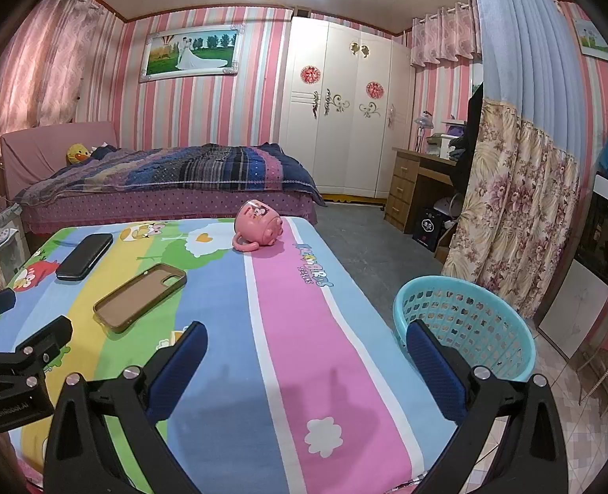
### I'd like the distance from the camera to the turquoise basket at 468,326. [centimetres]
36.9

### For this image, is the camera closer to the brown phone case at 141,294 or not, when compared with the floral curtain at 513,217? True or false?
True

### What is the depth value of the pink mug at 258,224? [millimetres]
427

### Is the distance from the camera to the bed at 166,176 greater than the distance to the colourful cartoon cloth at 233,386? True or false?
True

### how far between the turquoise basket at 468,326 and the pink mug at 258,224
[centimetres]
44.4

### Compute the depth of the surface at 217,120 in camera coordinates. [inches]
102.3

